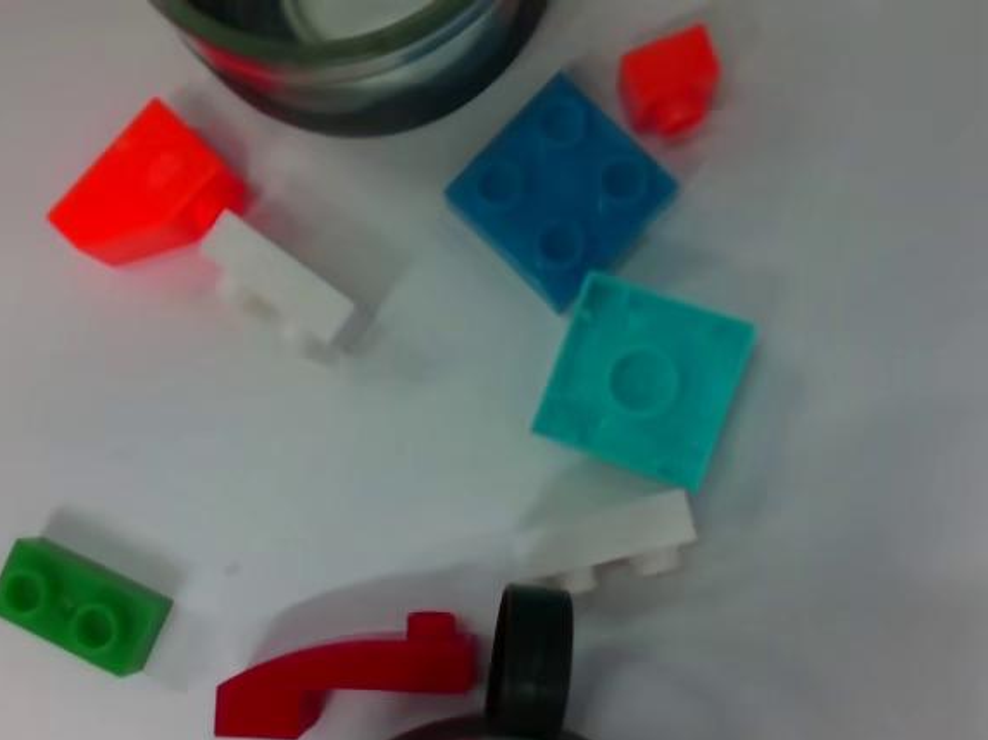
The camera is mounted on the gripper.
### To pick up the red block at (157,188), how wide is it across?
About 3.1 centimeters, judging by the image.

### I'm wondering whether the blue block at (561,194) is less wide than 5 centimeters. (yes/no)
yes

### Give me the range from the camera to the blue block at (561,194).
It's roughly 19.4 centimeters from the lens.

### How far off is the red block at (157,188) from the blue block at (561,194)?
I get 7.7 centimeters.

